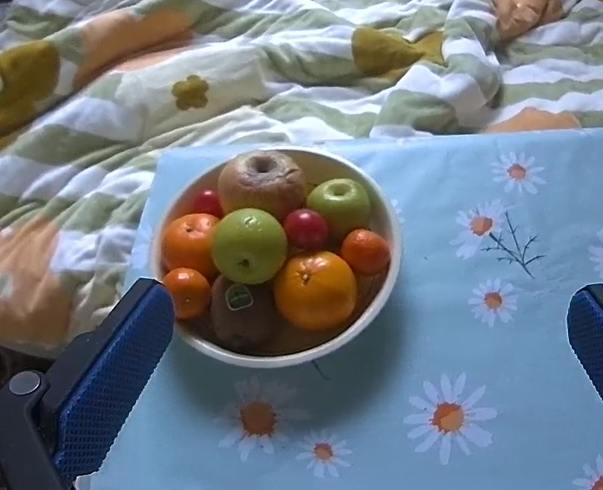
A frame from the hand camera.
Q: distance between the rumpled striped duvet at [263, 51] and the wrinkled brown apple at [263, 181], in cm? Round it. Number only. 52
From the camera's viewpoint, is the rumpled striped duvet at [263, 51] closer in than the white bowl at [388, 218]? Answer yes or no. no
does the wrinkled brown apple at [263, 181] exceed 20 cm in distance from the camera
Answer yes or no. yes
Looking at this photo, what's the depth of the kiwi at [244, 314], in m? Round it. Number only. 0.32
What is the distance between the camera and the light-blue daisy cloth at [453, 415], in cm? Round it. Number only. 30
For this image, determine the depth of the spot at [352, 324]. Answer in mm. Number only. 334
